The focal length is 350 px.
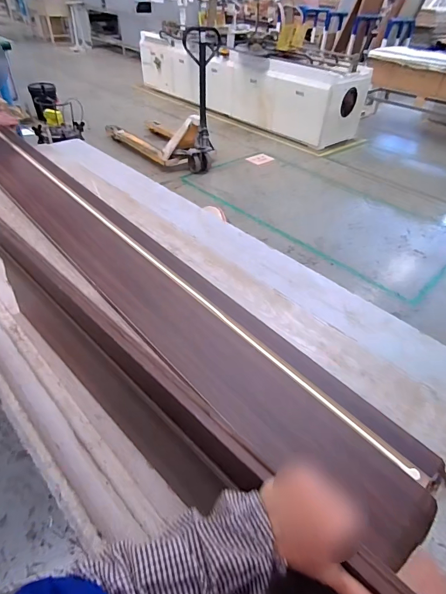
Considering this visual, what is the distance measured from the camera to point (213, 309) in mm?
936

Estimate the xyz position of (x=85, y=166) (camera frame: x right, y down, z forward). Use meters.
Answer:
(-0.650, -0.621, 1.650)

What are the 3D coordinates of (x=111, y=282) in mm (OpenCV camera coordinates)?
(-326, -45, 1028)

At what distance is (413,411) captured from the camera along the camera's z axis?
0.788 m

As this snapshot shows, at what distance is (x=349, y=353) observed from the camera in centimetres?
89.7

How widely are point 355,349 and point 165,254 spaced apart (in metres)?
0.635

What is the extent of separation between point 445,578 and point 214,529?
0.482 metres

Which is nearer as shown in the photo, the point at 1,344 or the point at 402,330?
the point at 1,344

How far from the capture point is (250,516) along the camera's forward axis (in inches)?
13.36

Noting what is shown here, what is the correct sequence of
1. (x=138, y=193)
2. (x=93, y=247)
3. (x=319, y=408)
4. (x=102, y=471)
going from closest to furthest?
(x=102, y=471)
(x=319, y=408)
(x=93, y=247)
(x=138, y=193)

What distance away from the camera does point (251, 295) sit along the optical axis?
3.406ft

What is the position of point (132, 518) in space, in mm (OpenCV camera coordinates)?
(-148, 364, 587)

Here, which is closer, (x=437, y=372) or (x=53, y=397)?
(x=53, y=397)

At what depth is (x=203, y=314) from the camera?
92.0 centimetres

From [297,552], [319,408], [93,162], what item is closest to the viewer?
[297,552]

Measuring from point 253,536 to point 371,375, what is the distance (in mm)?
618

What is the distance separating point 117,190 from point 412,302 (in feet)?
6.850

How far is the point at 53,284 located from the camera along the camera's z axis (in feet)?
1.992

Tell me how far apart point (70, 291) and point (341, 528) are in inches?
19.41

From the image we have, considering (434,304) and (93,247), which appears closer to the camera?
(93,247)

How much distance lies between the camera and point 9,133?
1832 millimetres

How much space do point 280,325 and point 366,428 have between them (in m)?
0.331

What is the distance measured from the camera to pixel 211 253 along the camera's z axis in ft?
3.887
